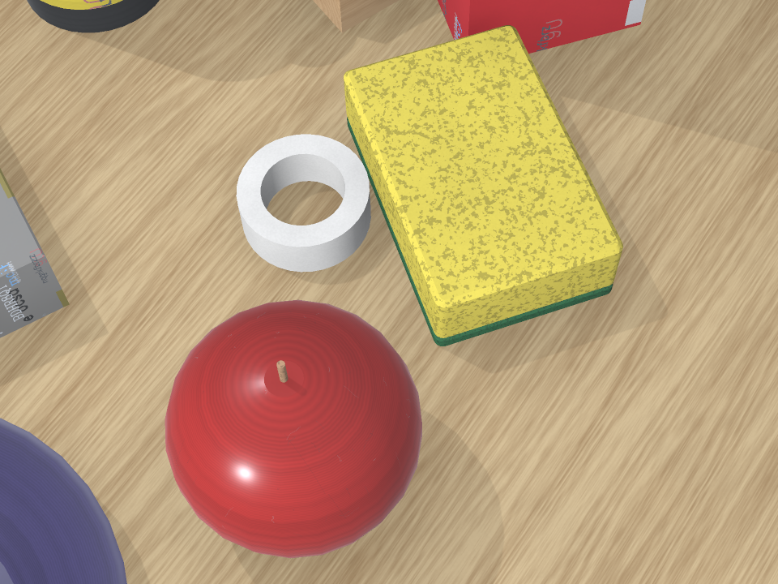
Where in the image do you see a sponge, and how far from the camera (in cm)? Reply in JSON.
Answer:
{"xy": [480, 185], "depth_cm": 48.1}

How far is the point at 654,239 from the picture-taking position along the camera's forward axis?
0.51 metres

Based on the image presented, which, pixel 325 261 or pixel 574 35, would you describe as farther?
pixel 574 35

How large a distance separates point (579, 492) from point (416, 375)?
0.07 m

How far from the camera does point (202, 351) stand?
1.366ft

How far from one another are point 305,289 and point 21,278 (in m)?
0.10

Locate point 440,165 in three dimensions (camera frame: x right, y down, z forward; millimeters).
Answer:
(19, -46, 485)

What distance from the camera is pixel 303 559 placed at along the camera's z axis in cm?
45.1

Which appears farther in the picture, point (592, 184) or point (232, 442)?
point (592, 184)

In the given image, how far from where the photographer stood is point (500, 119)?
0.49 m

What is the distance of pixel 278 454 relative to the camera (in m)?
0.39

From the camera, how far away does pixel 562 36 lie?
546mm

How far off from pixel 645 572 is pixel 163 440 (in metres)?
0.17

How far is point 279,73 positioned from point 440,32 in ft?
0.23

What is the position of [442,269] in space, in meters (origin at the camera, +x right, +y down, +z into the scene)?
(0.019, -0.008, 0.464)

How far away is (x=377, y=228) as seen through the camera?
1.681 ft

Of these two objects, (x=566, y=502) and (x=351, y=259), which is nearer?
(x=566, y=502)

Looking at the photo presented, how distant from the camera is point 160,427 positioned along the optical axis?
0.47 metres
